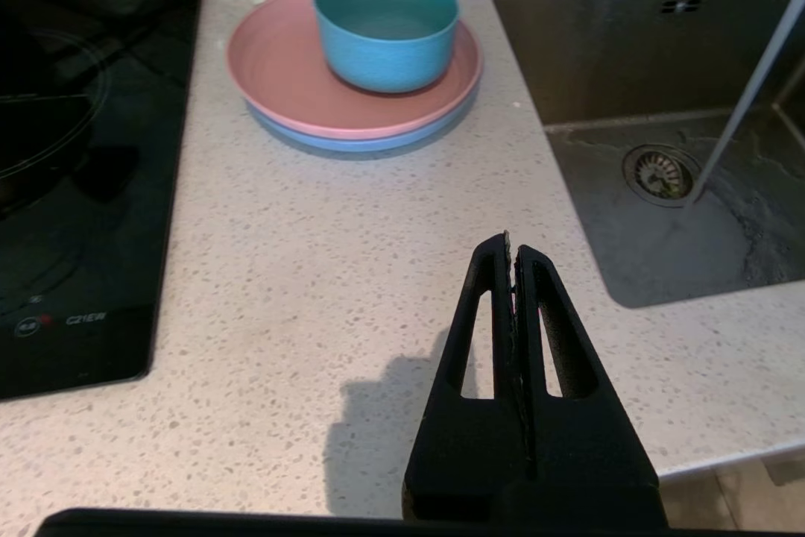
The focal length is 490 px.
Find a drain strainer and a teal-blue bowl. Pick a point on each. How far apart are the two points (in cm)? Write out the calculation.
Drain strainer: at (659, 168), depth ≈ 66.2 cm
Teal-blue bowl: at (387, 58), depth ≈ 33.7 cm
Offset in the image plane ≈ 31.8 cm
Depth offset = 66.2 − 33.7 = 32.5 cm
Distance = √(offset in the image plane² + depth offset²) = √(31.8² + 32.5²) = 45.5 cm
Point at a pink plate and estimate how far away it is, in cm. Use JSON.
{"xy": [288, 84], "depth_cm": 36.2}
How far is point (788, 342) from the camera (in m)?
0.288
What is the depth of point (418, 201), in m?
0.321
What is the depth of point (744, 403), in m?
0.263
